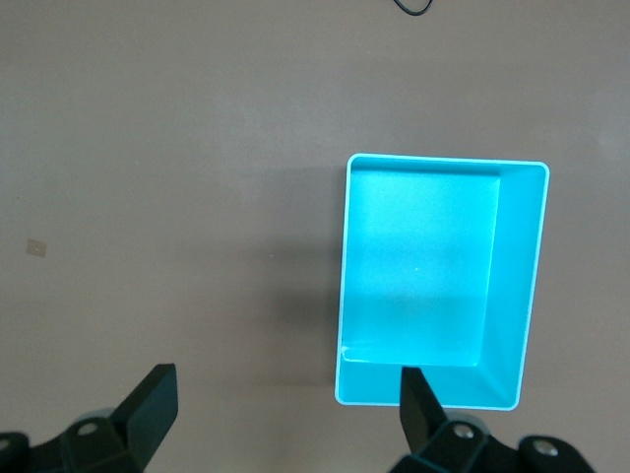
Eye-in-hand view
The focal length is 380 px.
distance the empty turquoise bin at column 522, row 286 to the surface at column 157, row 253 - 20.0 inches
